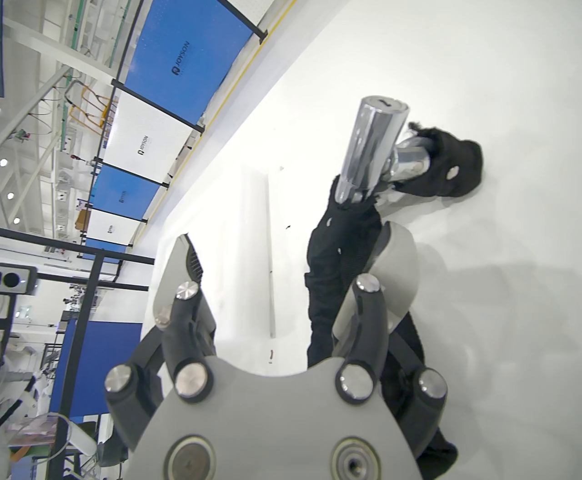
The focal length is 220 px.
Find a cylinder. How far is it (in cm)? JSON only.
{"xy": [380, 119], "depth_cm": 8.2}
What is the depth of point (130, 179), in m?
3.882
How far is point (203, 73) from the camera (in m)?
2.687
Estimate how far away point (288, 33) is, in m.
1.821
